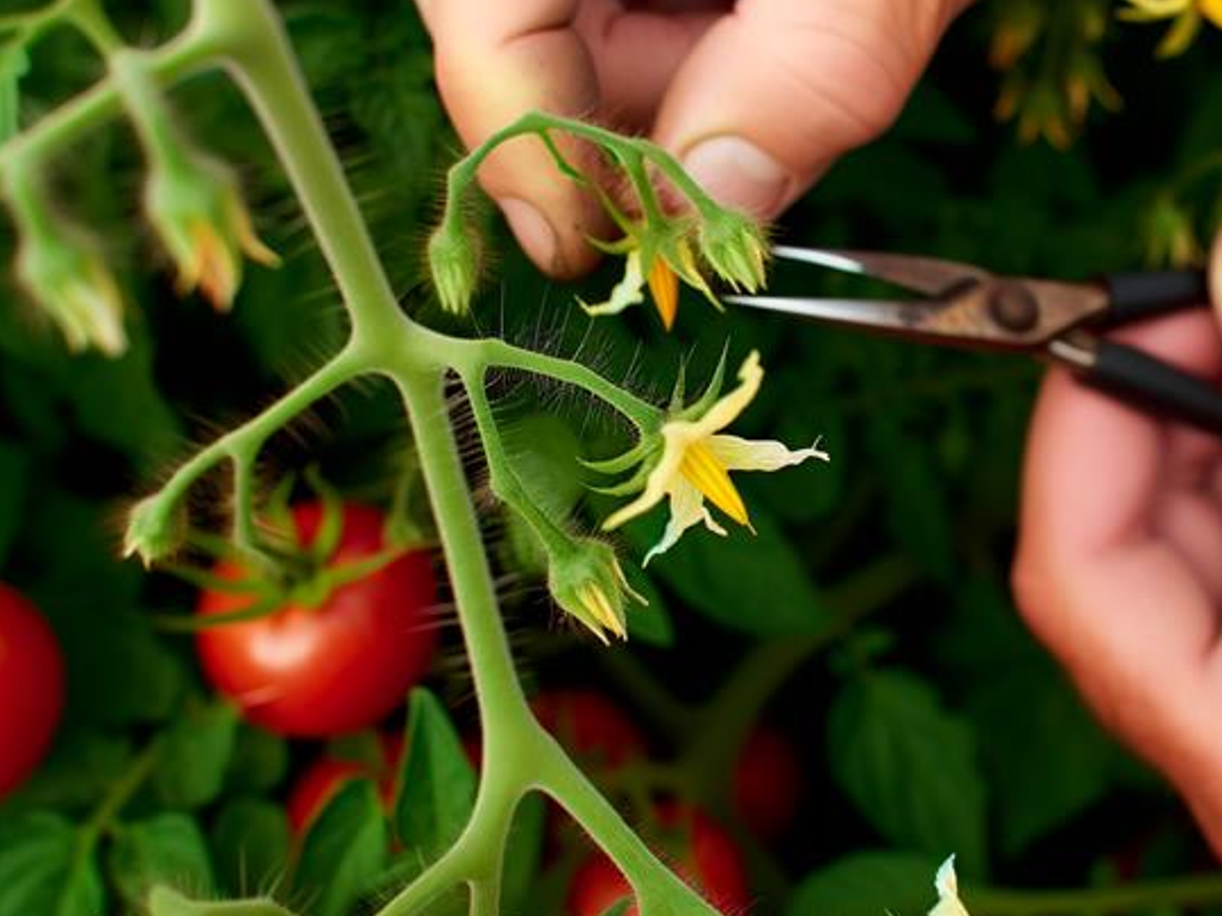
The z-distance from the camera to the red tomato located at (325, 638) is 0.530 metres.
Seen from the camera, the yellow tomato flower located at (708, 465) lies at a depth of 0.399 metres.
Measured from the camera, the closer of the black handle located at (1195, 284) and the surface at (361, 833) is the surface at (361, 833).
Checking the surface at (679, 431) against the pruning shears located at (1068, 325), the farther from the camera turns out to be the pruning shears located at (1068, 325).
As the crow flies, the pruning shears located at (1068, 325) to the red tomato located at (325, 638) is 0.169 metres.
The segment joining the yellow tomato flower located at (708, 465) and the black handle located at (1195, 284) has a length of 0.212 metres.
